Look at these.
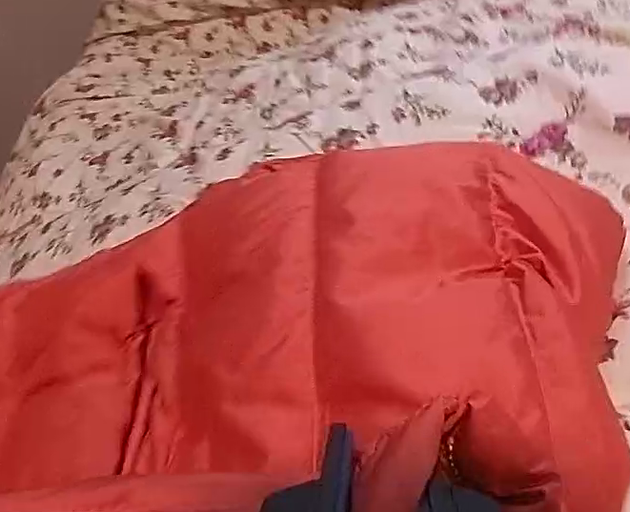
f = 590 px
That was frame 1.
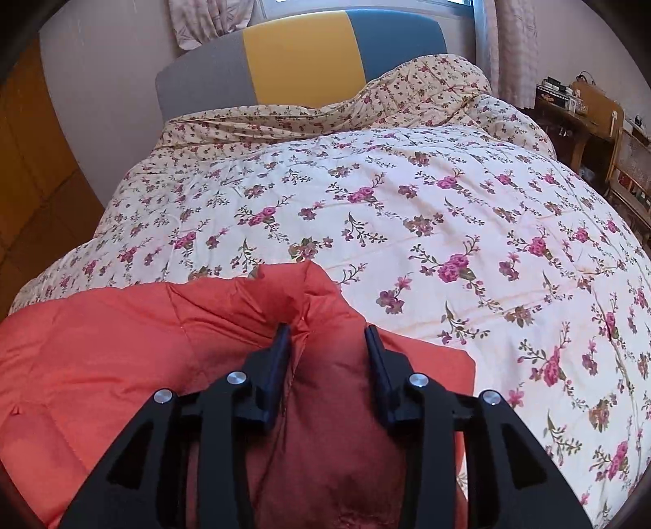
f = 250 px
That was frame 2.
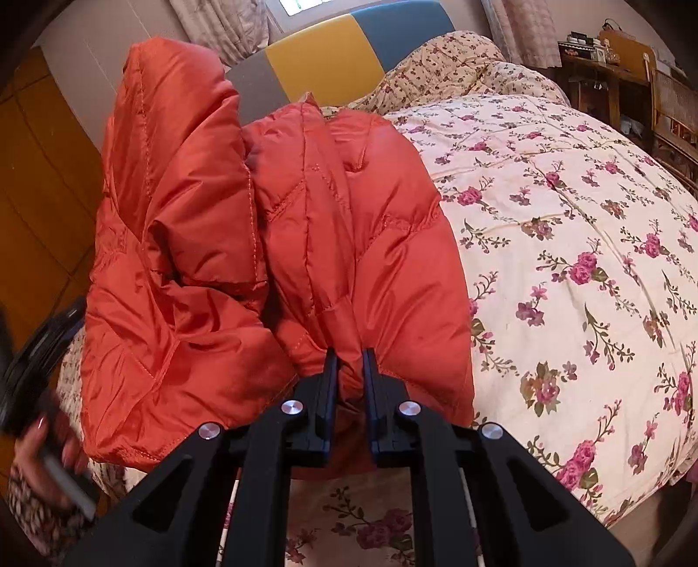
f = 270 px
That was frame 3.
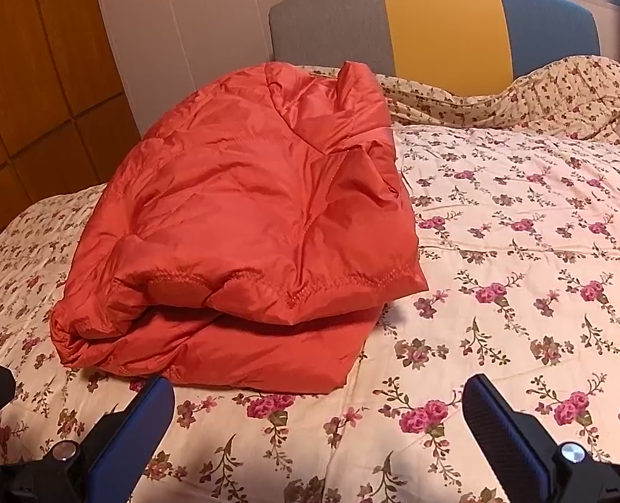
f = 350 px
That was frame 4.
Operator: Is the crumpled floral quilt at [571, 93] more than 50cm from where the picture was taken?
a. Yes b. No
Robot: a. Yes
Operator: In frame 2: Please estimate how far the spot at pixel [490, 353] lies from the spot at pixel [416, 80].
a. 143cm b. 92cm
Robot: b. 92cm
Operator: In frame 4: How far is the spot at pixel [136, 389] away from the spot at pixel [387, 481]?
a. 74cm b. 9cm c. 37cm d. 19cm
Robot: d. 19cm
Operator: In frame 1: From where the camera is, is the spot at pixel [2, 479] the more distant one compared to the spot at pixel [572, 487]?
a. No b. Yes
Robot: b. Yes
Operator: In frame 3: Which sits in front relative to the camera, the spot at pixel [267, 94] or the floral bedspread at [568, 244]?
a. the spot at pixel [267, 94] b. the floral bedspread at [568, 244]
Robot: b. the floral bedspread at [568, 244]
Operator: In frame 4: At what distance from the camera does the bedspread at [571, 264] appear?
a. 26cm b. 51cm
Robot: a. 26cm
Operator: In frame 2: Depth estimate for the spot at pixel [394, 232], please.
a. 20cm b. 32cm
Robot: a. 20cm
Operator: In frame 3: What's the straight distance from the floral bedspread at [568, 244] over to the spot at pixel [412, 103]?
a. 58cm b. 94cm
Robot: b. 94cm
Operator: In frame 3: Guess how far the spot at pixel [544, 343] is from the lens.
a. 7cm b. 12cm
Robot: b. 12cm
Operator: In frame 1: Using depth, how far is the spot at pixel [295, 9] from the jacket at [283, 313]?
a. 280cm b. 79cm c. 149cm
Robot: b. 79cm
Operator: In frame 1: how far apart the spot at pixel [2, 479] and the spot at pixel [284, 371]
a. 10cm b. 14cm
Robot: b. 14cm
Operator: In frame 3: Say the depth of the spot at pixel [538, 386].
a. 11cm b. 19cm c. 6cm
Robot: a. 11cm
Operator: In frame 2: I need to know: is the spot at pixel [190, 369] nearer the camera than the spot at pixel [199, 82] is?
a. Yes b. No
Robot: a. Yes
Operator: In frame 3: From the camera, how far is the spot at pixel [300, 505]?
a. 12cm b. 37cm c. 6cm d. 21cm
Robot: a. 12cm
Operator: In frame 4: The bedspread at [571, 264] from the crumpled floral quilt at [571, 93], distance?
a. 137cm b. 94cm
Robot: b. 94cm
